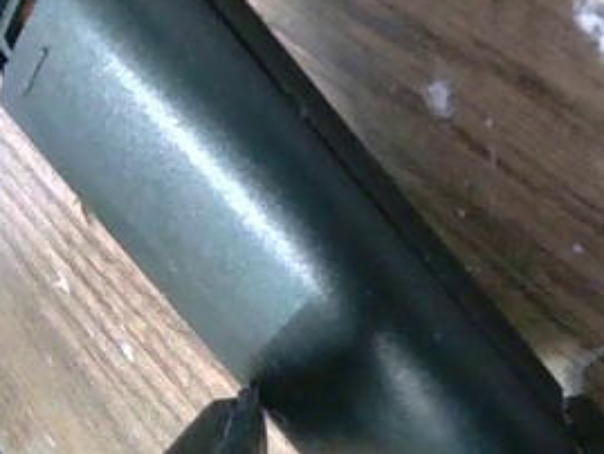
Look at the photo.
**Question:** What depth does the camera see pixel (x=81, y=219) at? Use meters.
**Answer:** The depth is 0.21 m.

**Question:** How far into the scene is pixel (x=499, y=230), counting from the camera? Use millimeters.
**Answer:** Close to 93 mm.

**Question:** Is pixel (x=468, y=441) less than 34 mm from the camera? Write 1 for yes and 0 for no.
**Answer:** 0

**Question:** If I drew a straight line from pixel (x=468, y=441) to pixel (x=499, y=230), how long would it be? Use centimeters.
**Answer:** roughly 2 cm

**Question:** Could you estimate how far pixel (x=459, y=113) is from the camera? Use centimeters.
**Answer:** Approximately 9 cm.

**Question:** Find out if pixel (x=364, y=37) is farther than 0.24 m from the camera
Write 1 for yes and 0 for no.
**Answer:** 0

